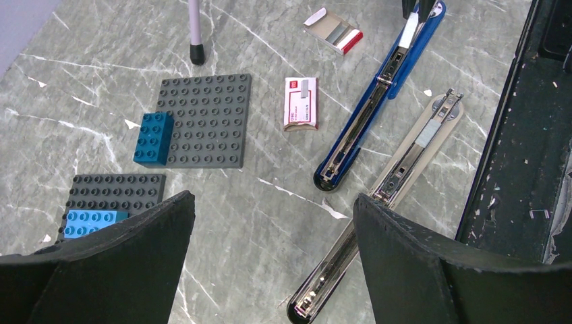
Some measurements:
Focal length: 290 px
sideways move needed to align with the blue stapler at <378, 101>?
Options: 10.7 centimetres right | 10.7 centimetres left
10.7 centimetres right
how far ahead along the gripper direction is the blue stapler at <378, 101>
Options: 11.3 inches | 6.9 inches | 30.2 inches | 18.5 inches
6.9 inches
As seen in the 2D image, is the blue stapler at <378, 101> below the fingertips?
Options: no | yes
no
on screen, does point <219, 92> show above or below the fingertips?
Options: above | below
above
